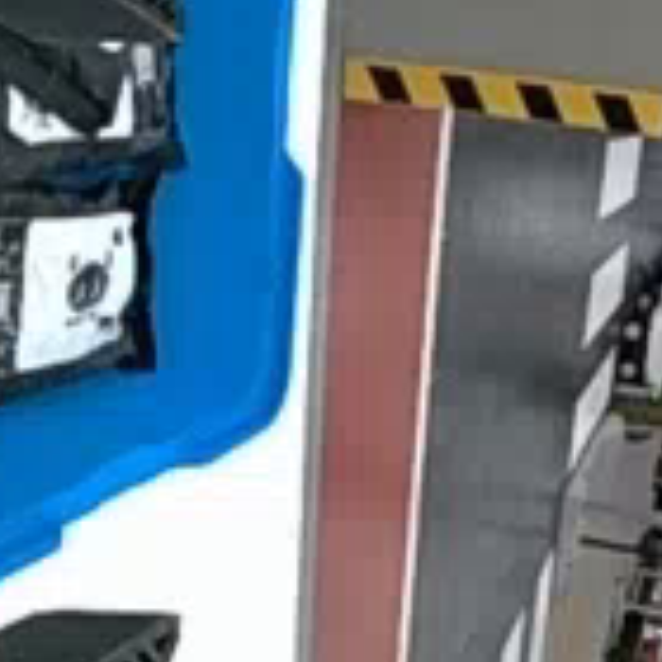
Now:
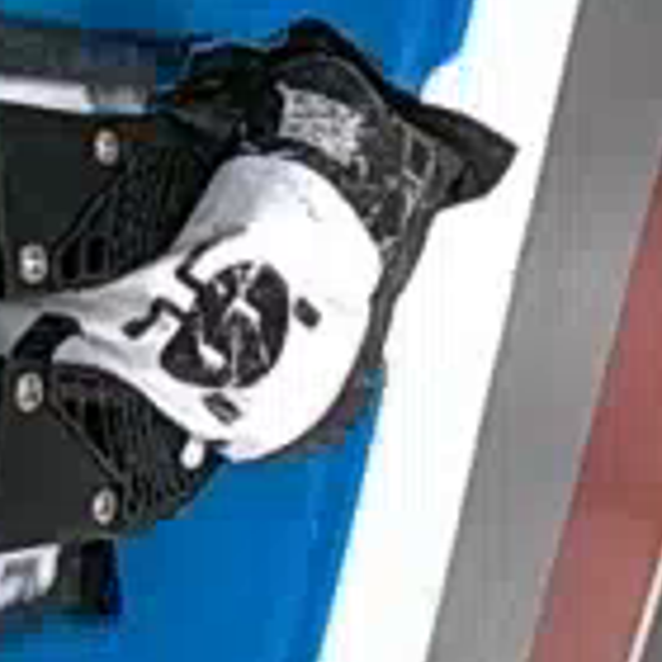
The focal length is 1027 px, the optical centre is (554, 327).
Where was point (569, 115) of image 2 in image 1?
hidden
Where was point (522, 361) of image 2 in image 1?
hidden
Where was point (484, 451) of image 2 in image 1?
hidden
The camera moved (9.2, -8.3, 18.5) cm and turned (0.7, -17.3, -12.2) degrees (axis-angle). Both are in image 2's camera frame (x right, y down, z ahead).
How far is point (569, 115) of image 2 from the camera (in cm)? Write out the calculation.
Same point in image 1: hidden, so can't triangulate
Depth ~ 196.1 cm
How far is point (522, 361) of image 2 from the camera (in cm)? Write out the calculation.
Same point in image 1: hidden, so can't triangulate
Depth ~ 213.3 cm
